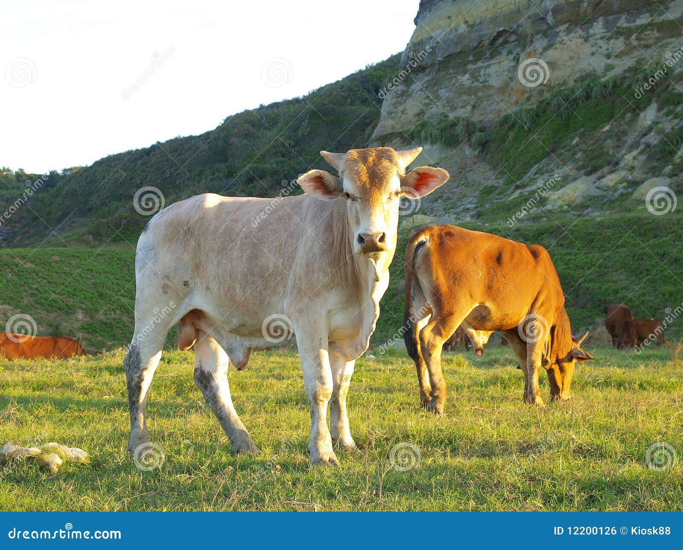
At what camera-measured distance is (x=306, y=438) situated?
21.4ft

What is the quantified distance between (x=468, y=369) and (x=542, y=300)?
244cm

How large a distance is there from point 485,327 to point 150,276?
458 centimetres

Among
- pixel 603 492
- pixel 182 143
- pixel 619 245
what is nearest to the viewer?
pixel 603 492

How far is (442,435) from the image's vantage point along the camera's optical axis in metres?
6.38

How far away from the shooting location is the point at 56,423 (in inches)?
292

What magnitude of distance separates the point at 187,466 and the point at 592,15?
35.2 meters

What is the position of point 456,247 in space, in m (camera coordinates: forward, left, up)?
(8.80, -1.49, 0.36)

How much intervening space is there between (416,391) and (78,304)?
1842 centimetres

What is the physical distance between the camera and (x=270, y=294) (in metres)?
6.11

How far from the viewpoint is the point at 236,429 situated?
6.39m

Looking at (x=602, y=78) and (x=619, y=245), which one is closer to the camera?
(x=619, y=245)

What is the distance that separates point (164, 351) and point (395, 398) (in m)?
5.75

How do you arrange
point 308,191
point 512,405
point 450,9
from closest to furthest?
1. point 308,191
2. point 512,405
3. point 450,9

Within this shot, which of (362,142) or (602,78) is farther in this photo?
(362,142)

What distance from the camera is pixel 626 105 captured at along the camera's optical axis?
98.8ft

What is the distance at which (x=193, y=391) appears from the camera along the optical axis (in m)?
9.38

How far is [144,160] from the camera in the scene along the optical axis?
6259cm

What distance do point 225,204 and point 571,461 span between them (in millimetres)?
4076

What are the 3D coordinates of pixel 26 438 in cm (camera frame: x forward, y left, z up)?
(651, 300, -157)

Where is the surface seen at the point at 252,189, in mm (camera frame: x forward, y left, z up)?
(50062, 6498, 6247)

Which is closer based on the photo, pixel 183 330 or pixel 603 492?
pixel 603 492

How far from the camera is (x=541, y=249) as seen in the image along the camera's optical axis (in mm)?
9984
